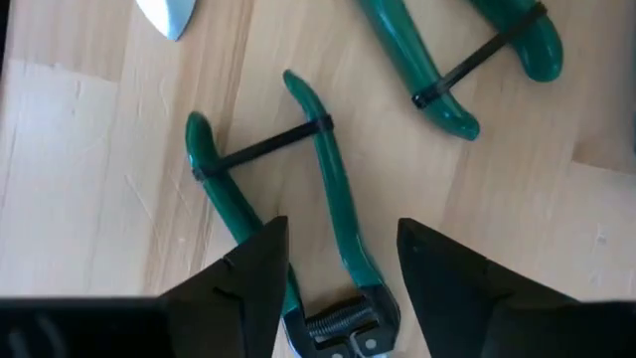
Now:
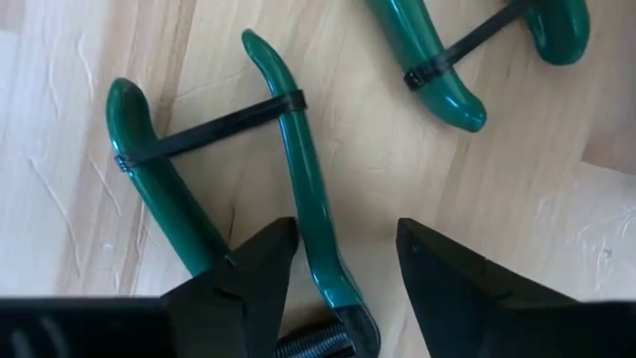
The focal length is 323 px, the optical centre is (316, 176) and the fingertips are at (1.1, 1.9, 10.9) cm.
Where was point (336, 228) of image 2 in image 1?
[360, 222]
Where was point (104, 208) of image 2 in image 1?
[178, 212]
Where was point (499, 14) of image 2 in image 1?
[489, 43]
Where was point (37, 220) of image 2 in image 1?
[131, 222]
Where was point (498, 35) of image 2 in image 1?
[490, 59]
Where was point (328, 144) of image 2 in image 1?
[352, 156]
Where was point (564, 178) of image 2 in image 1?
[557, 176]
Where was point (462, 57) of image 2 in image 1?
[457, 81]
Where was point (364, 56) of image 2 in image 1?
[378, 84]
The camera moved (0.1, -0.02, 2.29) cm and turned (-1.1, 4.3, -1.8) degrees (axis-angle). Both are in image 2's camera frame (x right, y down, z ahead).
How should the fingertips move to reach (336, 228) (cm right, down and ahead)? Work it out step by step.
Match in image 1: (360, 222)
Lens distortion: small, but the shift is too small to rely on once the turn is undone
Depth by eye ~ 9.9 cm
Right of the camera = (x - centre x) * depth / focal length = (336 - 316) * 9.9 / 323 = 0.6 cm
Down from the camera = (y - centre y) * depth / focal length = (228 - 176) * 9.9 / 323 = 1.6 cm
From the fingertips = (right, down, depth) - fingertips = (0.6, 1.6, 9.9) - (1.1, 1.9, 10.9) = (-0.5, -0.3, -1.0) cm
Is that point where the fingertips would close? yes
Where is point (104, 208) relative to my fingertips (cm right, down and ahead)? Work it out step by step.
Match in image 1: (178, 212)
Lens distortion: small
Corrected for the turn = (178, 212) rotated by (1.1, -4.3, 1.8) degrees = (148, 202)
Shift in x = 148 - 104 = 44 px
Pixels from centre = 148 - 316 = -168 px
Depth = (focal length * move right - pixels from centre * move ahead) / shift = (323 * 0.1 - (-168) * 2.29) / 44 = (32.3 - (-384.72)) / 44 = 417.02 / 44 = 9.5 cm
Right of the camera = (x - centre x) * depth / focal length = (104 - 316) * 9.5 / 323 = -6.2 cm
Down from the camera = (y - centre y) * depth / focal length = (208 - 176) * 9.5 / 323 = 0.9 cm
From the fingertips = (right, down, depth) - fingertips = (-6.2, 0.9, 9.5) - (1.1, 1.9, 10.9) = (-7.3, -1.0, -1.4) cm
Is that point where the fingertips would close? no
